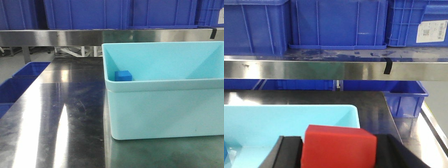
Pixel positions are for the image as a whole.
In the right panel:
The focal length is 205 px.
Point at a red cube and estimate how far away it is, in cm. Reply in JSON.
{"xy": [337, 160], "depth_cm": 9.2}
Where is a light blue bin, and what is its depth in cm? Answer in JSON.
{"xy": [284, 114], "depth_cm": 39.7}
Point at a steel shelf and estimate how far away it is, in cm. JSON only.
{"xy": [334, 68], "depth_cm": 59.4}
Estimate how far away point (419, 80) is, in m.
0.61
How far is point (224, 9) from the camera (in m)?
0.59
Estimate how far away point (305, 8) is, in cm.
68.6
